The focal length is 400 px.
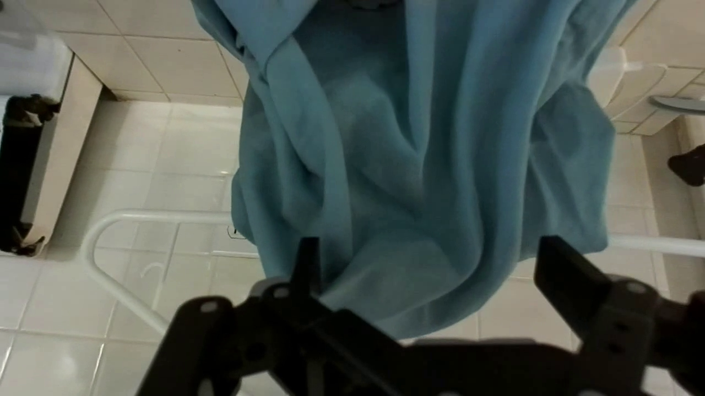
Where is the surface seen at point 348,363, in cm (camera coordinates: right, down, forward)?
(-0.1, 3.3, 8.2)

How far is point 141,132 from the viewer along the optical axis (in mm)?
587

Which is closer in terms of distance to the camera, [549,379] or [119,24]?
[549,379]

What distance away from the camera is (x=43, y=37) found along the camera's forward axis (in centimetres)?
50.5

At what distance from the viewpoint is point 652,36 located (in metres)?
0.414

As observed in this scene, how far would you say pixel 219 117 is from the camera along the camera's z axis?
593 millimetres

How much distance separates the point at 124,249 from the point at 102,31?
0.268 meters

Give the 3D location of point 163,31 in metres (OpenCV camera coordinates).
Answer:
(-0.223, -0.197, 0.470)

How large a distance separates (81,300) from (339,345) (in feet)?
1.796

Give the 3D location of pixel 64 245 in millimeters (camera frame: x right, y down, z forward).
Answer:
(-381, 58, 530)

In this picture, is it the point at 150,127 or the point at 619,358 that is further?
the point at 150,127

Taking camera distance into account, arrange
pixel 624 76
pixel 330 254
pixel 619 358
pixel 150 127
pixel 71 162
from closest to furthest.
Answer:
pixel 619 358 → pixel 330 254 → pixel 624 76 → pixel 71 162 → pixel 150 127

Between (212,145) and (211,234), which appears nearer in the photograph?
(211,234)

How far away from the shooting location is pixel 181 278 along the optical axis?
513 millimetres

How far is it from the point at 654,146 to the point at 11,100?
0.823m

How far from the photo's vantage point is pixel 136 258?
522 millimetres

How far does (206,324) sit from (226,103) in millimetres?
546

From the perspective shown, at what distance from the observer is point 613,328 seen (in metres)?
0.091

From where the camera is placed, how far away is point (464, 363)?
0.292 ft

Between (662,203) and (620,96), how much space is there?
0.164 m

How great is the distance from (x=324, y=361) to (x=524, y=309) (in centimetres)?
46.9

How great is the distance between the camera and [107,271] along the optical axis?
20.35 inches

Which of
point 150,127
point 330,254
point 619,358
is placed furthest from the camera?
point 150,127
